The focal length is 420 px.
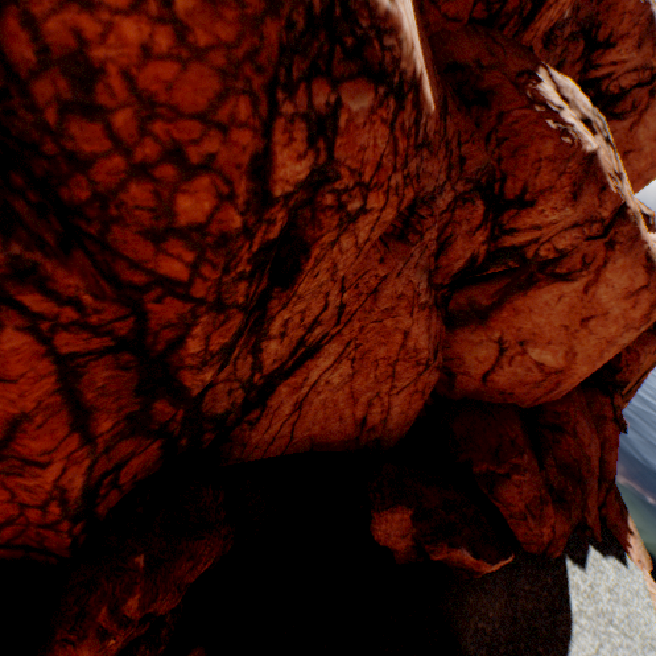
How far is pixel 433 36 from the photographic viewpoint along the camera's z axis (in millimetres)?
13547

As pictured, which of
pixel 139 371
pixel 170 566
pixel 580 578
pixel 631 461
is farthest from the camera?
pixel 631 461

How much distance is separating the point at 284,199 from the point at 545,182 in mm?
11824

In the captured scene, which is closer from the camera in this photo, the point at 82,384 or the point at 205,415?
the point at 82,384

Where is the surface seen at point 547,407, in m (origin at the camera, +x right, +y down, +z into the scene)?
(11.15, 3.96, 23.20)

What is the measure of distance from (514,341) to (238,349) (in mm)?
15441

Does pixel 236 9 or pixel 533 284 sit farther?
pixel 533 284

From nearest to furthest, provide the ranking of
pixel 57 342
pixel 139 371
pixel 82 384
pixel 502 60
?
pixel 57 342 < pixel 82 384 < pixel 139 371 < pixel 502 60

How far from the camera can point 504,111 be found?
14.0 metres

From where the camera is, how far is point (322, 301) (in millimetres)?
9737

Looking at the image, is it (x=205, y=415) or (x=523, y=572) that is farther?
(x=523, y=572)

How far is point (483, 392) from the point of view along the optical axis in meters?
21.8

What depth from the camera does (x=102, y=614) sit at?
7356mm

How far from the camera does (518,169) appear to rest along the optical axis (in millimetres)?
14072

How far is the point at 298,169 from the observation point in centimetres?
566

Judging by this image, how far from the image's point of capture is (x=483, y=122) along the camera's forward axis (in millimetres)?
14039

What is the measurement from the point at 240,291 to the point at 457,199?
32.3 feet

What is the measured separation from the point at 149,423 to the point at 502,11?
54.7ft

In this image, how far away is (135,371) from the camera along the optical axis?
6.36 m

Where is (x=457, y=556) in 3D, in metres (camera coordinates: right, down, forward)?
(3.78, 6.75, 13.58)

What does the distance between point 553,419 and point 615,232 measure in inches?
383

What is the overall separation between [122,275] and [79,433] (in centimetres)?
304

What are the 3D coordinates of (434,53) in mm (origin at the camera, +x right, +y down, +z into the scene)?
(3488, -9078, 13596)
